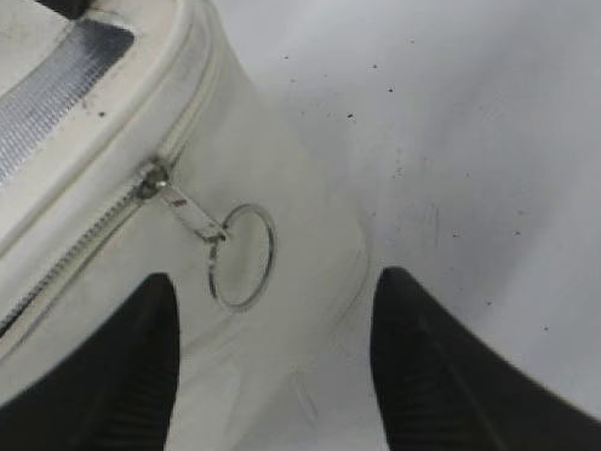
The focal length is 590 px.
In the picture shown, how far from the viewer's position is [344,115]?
0.947 feet

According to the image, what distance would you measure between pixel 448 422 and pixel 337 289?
161 millimetres

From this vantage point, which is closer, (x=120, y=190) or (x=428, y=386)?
(x=428, y=386)

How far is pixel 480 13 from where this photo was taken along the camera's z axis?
28.0 cm

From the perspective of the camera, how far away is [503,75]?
26.3 cm

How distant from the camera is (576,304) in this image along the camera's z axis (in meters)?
0.215

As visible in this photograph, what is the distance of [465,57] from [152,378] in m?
0.226

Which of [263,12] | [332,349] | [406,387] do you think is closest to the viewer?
[406,387]

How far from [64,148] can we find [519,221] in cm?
17.3

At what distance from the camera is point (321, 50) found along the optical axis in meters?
0.310

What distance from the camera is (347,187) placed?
27.1 centimetres

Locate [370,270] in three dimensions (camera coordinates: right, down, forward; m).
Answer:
(0.029, 0.019, 0.251)

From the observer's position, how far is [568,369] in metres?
0.207

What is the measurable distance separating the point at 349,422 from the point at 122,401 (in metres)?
0.155

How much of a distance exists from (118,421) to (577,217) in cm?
19.5

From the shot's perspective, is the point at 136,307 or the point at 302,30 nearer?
the point at 136,307

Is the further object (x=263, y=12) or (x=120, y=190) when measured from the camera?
(x=263, y=12)

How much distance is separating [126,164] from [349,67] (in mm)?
191

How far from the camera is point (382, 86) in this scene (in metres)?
0.286

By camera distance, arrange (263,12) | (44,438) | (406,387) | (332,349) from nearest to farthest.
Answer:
1. (44,438)
2. (406,387)
3. (332,349)
4. (263,12)

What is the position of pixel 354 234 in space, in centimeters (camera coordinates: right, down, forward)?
(2.2, 0.4, 24.7)

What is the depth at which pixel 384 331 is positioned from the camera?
111 mm

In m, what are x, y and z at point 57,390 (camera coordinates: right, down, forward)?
(-0.032, 0.022, 0.078)
